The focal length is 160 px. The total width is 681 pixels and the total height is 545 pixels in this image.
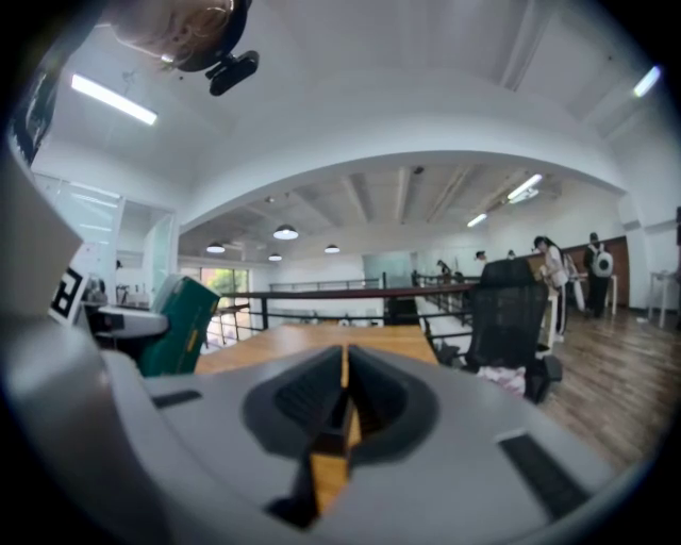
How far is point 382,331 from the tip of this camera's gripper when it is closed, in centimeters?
91.9

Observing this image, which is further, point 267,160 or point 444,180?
point 444,180

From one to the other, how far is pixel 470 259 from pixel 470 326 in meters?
4.27

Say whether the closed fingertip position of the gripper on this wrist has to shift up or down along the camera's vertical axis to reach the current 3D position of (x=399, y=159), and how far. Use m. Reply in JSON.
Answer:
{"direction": "up", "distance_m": 1.051}

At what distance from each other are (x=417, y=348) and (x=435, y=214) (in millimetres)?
5853

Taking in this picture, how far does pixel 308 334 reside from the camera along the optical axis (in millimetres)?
929

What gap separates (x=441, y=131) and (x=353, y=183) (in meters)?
3.30

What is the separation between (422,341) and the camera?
72.3 cm

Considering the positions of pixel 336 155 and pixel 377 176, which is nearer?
pixel 336 155

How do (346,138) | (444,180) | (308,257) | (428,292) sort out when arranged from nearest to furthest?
(428,292), (346,138), (444,180), (308,257)

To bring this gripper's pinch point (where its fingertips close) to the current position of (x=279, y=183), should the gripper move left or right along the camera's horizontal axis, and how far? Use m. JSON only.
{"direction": "left", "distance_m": 0.692}

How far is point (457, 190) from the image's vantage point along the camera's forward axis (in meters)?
3.67

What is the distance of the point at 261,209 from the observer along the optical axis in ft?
15.30

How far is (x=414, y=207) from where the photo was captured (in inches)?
205.23

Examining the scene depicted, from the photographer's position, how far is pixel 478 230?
16.825 feet

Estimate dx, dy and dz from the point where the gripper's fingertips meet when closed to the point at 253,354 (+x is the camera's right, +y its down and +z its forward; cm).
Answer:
(-42.2, 35.7, 53.7)

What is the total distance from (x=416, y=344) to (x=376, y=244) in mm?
5809

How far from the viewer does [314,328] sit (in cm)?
105.2

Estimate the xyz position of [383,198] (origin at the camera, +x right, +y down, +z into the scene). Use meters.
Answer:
(1.291, -2.315, 4.981)

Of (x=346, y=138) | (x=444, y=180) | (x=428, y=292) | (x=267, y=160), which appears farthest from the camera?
(x=444, y=180)

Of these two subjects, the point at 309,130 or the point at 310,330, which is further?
the point at 309,130

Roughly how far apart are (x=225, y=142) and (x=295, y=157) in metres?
1.83

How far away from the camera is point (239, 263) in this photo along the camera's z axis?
212.87 inches

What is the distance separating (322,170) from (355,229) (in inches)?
204.37

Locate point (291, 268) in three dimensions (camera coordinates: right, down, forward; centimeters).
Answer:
(-238.1, 1.7, 691.0)

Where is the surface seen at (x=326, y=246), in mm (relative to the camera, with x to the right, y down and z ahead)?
(-778, -929, 6681)

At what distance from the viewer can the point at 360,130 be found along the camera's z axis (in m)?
1.30
